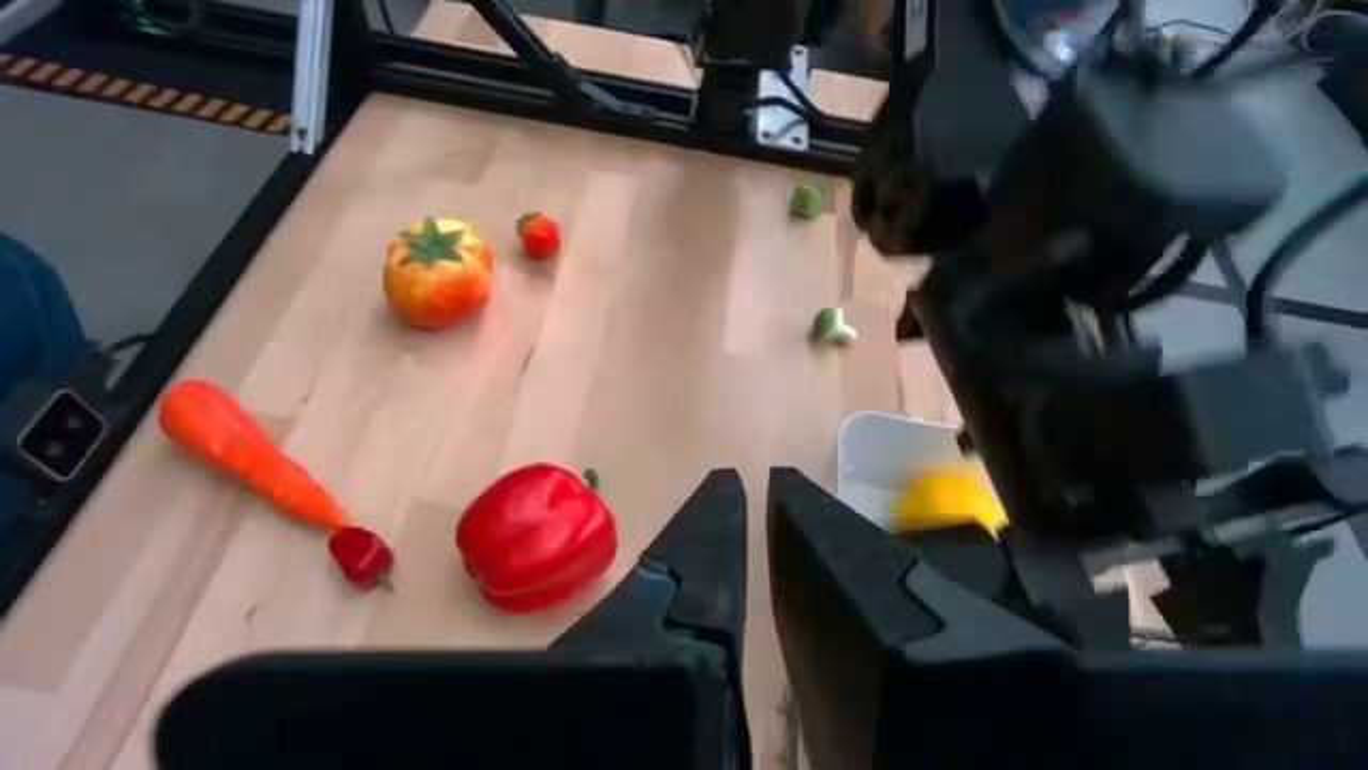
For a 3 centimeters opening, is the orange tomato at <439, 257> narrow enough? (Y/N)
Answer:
N.
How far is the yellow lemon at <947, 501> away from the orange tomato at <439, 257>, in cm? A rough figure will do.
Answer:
38 centimeters.
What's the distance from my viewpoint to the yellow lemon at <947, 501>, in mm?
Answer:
439 millimeters.
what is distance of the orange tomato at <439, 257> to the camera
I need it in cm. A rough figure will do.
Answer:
49 centimeters.
